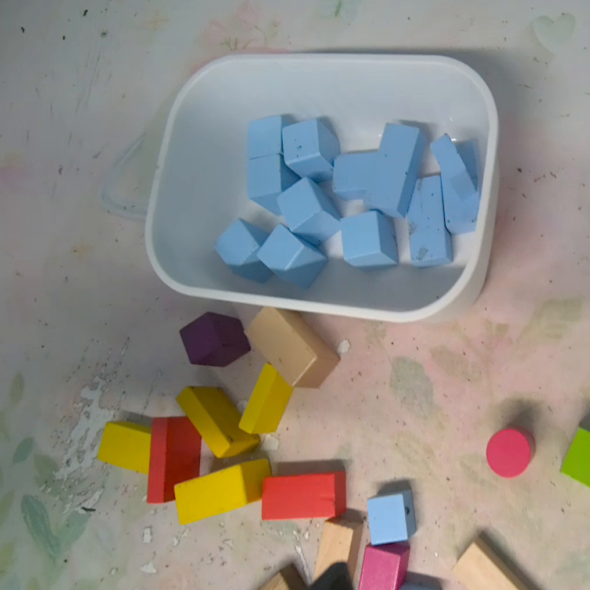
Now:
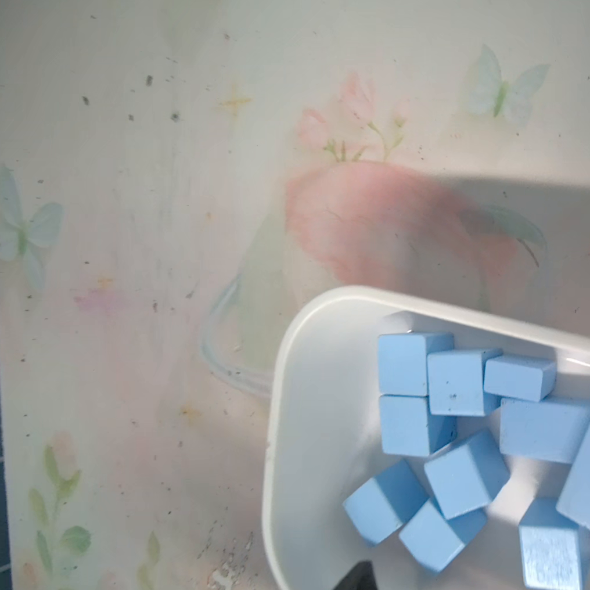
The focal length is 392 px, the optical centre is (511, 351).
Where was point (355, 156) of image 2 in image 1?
[243, 46]
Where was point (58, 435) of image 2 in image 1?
out of view
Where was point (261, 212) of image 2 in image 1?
[168, 89]
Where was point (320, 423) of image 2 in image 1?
[200, 178]
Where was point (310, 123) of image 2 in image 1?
[213, 30]
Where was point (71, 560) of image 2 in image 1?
out of view
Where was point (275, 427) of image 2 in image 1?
[163, 155]
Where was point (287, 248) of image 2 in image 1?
hidden
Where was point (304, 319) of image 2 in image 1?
[192, 81]
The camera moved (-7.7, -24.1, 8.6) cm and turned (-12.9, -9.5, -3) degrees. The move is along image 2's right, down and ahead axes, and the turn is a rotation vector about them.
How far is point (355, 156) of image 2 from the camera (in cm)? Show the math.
In image 1: (243, 46)
Lens distortion: small, but non-square pixels can throw off triangulation
Depth: about 24.4 cm
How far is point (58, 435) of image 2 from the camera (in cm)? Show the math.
In image 1: out of view, so can't triangulate
Depth: about 37.3 cm
